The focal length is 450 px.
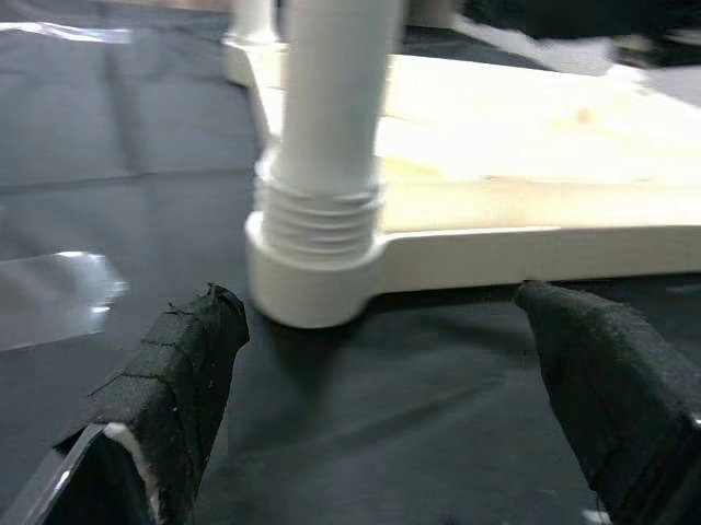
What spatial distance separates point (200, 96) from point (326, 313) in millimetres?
352

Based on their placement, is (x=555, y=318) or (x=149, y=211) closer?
(x=555, y=318)

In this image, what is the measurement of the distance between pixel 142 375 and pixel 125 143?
32.8cm

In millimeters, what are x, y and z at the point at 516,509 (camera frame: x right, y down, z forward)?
(53, 81, 144)

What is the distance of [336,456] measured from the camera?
0.15 metres

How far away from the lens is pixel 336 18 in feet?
0.41

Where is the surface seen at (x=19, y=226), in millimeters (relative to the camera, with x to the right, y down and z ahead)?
(-183, -19, 239)

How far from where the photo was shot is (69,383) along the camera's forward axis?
165 mm

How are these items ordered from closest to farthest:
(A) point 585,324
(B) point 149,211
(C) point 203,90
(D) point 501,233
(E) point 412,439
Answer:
(A) point 585,324 < (E) point 412,439 < (D) point 501,233 < (B) point 149,211 < (C) point 203,90

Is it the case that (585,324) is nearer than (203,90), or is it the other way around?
(585,324)

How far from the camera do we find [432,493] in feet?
0.48

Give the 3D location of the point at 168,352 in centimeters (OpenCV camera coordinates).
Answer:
(-2.9, 1.4, 6.9)

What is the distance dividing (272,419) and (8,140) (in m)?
0.31

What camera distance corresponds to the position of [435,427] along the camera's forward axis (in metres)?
0.17

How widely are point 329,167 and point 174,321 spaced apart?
0.09 m

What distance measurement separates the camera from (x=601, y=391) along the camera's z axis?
0.07 m

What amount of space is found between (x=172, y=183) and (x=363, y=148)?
195 millimetres

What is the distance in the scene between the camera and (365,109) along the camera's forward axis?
0.463ft

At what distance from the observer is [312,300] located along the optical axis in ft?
0.58

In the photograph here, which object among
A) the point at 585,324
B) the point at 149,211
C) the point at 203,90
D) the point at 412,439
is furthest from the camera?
the point at 203,90

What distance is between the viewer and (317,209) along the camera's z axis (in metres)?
0.15

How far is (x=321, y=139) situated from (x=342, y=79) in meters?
0.02

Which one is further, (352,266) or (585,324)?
(352,266)
